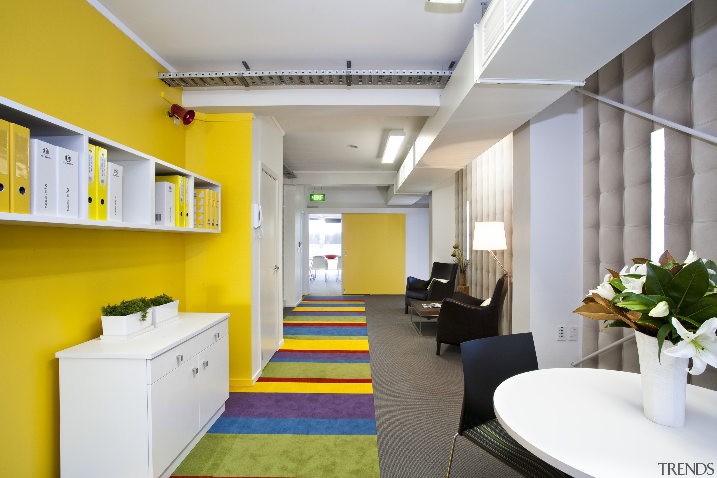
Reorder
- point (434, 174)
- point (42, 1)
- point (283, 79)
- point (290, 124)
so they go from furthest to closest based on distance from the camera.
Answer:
point (434, 174) → point (290, 124) → point (283, 79) → point (42, 1)

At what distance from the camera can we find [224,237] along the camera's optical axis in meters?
3.11

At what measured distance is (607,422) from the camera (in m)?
1.12

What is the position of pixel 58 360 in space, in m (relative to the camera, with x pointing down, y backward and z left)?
(0.63, -1.75, 1.56)

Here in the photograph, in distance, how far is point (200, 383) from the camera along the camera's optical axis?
2.22 m

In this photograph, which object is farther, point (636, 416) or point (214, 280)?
point (214, 280)

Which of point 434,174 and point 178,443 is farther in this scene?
point 434,174

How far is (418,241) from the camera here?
9.09 meters

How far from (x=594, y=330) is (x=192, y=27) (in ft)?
11.7

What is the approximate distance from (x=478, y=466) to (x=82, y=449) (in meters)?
2.14

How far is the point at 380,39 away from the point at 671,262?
84.9 inches

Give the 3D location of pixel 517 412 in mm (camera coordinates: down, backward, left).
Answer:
(612, -1185, -561)

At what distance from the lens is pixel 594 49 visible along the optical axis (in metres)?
1.70

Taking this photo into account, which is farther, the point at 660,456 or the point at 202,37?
the point at 202,37

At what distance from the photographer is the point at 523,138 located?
2.78 metres

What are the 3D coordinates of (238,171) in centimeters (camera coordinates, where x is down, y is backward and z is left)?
(-63, -314, 112)

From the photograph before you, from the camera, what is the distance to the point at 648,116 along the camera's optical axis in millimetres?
1923

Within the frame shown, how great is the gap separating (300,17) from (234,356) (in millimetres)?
2822

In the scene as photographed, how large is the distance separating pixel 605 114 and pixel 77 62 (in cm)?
335

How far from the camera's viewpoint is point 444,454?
2.10m

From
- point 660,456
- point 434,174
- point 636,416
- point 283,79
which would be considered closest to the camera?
point 660,456

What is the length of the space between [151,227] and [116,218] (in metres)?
0.23

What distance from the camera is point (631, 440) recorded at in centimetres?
102
